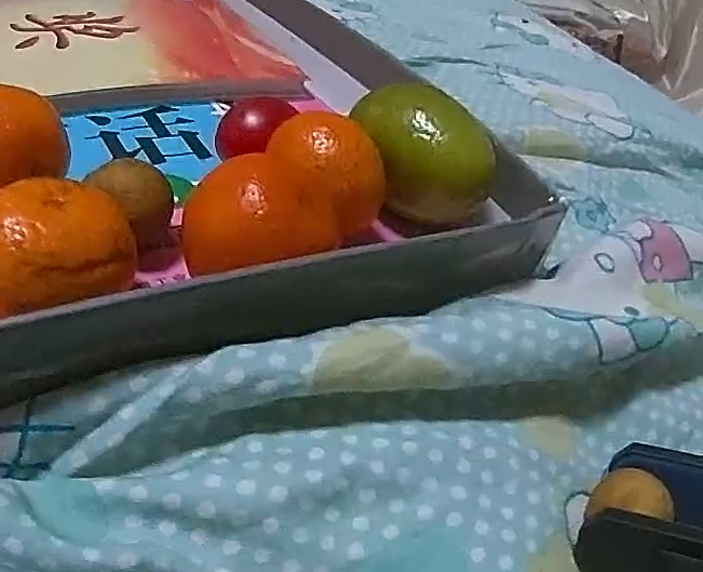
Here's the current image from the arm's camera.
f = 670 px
Question: Estimate how far from the lens the spot at pixel (91, 347) is.
Answer: 12.4 cm

Question: Is it the spot at pixel (108, 559) or the spot at pixel (297, 451) that's farther from the camera?
Answer: the spot at pixel (297, 451)

Question: Give me the depth of the spot at pixel (78, 28).
Answer: 26.8 cm

Question: Using depth, how far is the spot at pixel (571, 218) from the spot at pixel (108, 559)?
Answer: 20.8 cm

Question: Which is nearer to us in this shot, the spot at pixel (409, 502) or the spot at pixel (494, 58)?
Answer: the spot at pixel (409, 502)

Question: How far back from the lens is the spot at pixel (571, 218)?
Answer: 25.0 cm

Question: How far is the spot at pixel (494, 58) located from the spot at pixel (409, 502)?
Answer: 33.1 cm

Question: How long would a straight line from the spot at pixel (297, 451) to the spot at pixel (91, 347) be?
Answer: 4.9 cm

